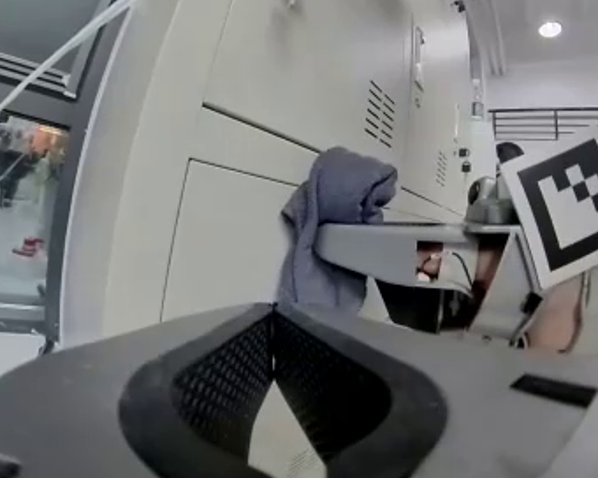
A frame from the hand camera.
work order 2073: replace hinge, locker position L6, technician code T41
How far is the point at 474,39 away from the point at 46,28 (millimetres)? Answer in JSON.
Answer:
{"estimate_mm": 6624}
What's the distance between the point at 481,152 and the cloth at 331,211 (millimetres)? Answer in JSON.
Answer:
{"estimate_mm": 898}
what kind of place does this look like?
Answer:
a room with pale cabinets
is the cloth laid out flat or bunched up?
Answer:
bunched up and draped
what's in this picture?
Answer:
a close view of dark gripper parts in front of pale cabinets, with a bluish-grey cloth draped over a grey piece and a black and white square marker on the right.
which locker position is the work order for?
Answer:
it's for locker position L6.
